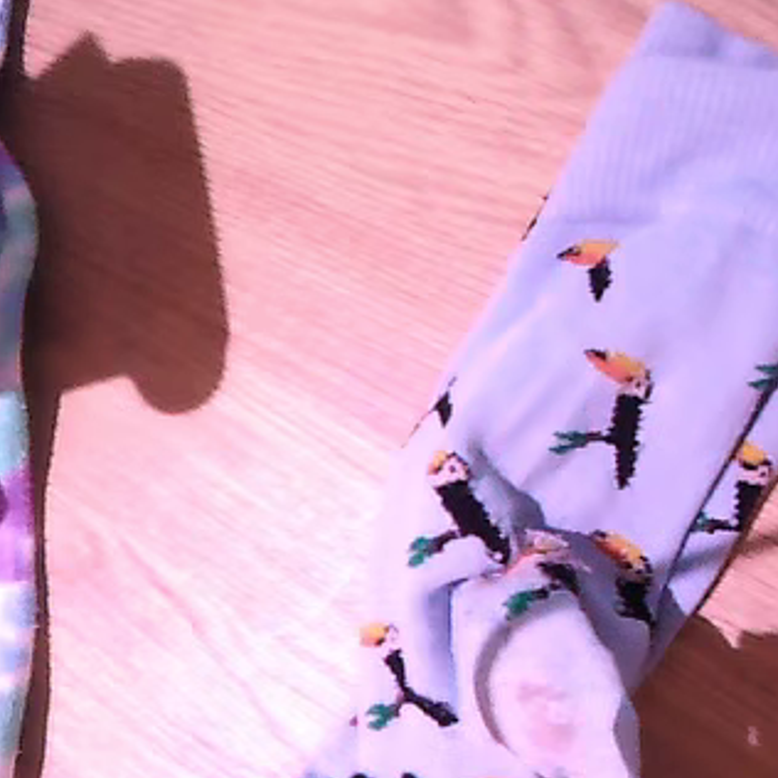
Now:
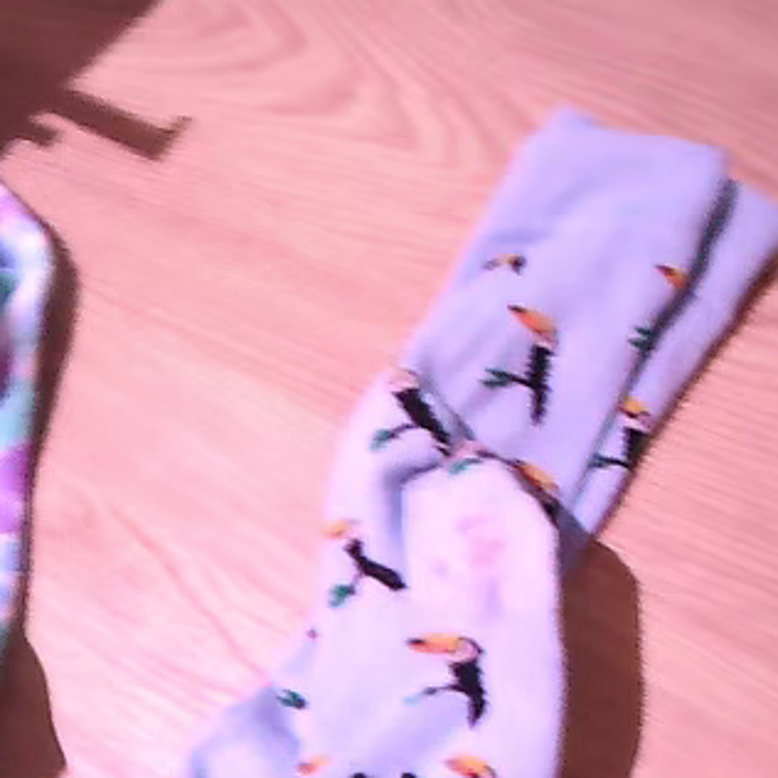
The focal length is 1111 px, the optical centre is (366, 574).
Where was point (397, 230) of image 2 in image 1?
[447, 170]
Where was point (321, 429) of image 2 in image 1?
[357, 450]
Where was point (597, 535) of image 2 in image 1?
[698, 609]
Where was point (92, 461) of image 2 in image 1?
[96, 485]
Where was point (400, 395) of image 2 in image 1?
[443, 490]
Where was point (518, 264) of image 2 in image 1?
[599, 279]
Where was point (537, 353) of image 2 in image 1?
[624, 403]
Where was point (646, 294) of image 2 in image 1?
[774, 322]
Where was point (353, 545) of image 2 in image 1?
[394, 657]
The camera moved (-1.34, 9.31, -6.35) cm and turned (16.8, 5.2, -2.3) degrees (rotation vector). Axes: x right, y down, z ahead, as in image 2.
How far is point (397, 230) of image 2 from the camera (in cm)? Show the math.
In image 1: (447, 170)
Lens distortion: small
With the camera's turn undone = (447, 170) rotated by (-16.8, -5.2, 2.3) degrees = (352, 514)
Disparity in y = 514 - 230 = 284 px
Pixels from centre = 514 - 574 = -60 px
Depth = (focal length · move down - pixels from centre · move ahead) / disparity = (1111 · 9.31 - (-60) · (-6.35)) / 284 = (10343.41 - 381) / 284 = 9962.41 / 284 = 35.1 cm
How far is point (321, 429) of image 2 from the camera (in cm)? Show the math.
In image 1: (357, 450)
Lens distortion: small
With the camera's turn undone = (357, 450) rotated by (-16.8, -5.2, 2.3) degrees = (253, 777)
Disparity in y = 777 - 429 = 348 px
Pixels from centre = 777 - 574 = 203 px
Depth = (focal length · move down - pixels from centre · move ahead) / disparity = (1111 · 9.31 - 203 · (-6.35)) / 348 = (10343.41 - (-1289.05)) / 348 = 11632.46 / 348 = 33.4 cm
